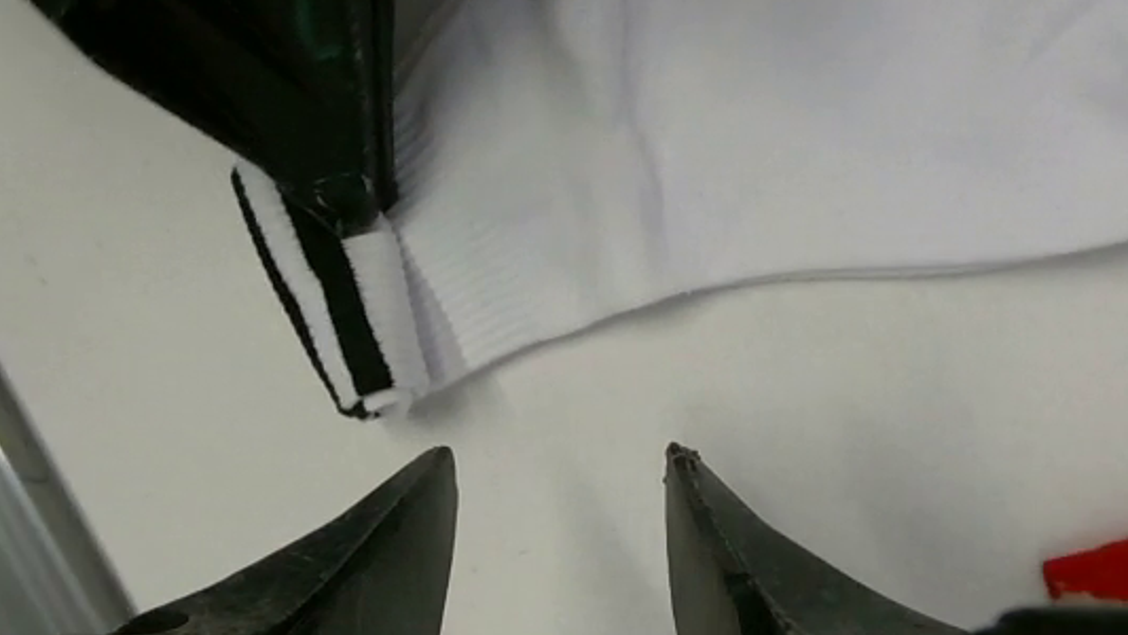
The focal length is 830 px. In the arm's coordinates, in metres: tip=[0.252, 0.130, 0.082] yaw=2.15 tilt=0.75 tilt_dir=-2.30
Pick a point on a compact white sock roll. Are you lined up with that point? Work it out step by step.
Compact white sock roll: pixel (980, 75)
Going straight down, the gripper lands at: (635, 393)
Offset right in the picture ≈ 0.079 m
Offset up in the picture ≈ 0.077 m
Picture right, in the arm's axes = (cos(yaw), sin(yaw)) = (cos(2.15), sin(2.15)) = (-0.547, 0.837)
Picture up, in the arm's axes = (-sin(yaw), cos(yaw)) = (-0.837, -0.547)
Move = offset right × picture right + offset up × picture up = 0.079 × (-0.547, 0.837) + 0.077 × (-0.837, -0.547) = (-0.108, 0.024) m
Goal = tip + move = (0.252, 0.130) + (-0.108, 0.024) = (0.144, 0.154) m
Length of the move = √((-0.108)² + 0.024²) = 0.111 m
Lined up (within 0.02 m)? 0.111 ≥ 0.02, so no
